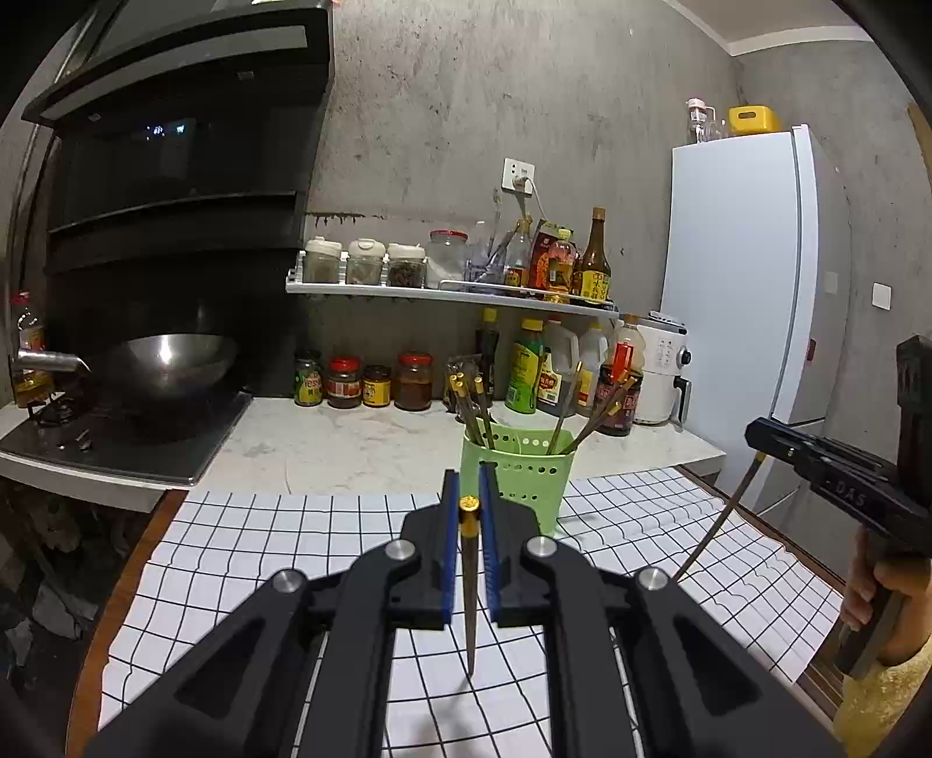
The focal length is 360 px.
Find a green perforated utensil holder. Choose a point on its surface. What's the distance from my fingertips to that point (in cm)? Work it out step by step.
Where the fingertips would meet: at (464, 486), depth ≈ 13.1 cm
Green perforated utensil holder: at (532, 477), depth ≈ 42.1 cm
Ahead = object depth - fingertip depth = 42.1 - 13.1 = 29.0 cm
Right of the fingertips ≈ 8.1 cm
Down from the fingertips ≈ 6.8 cm
Straight-line distance = sqrt(ahead^2 + right^2 + down^2) = sqrt(29.0^2 + 8.1^2 + 6.8^2) = 30.9 cm
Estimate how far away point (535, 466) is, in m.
0.416
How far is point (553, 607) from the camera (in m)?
0.063
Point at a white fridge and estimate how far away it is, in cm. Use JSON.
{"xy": [758, 253], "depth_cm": 65.6}
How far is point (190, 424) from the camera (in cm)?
55.2
